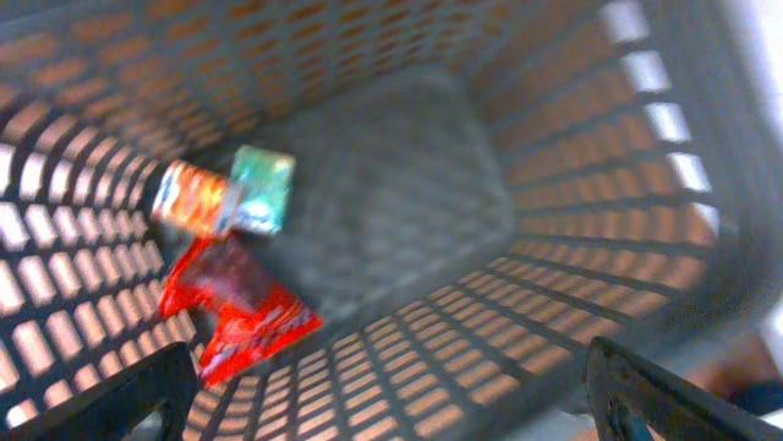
<question>Would turning the camera left swing it away from or toward the teal packet at <262, 169>? Answer in JSON.</question>
<answer>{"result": "toward"}</answer>
<question>Is 'go left' good advice for getting the gripper to the teal packet at <262, 169>, judging by the camera view? Answer in JSON.</question>
<answer>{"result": "yes"}</answer>
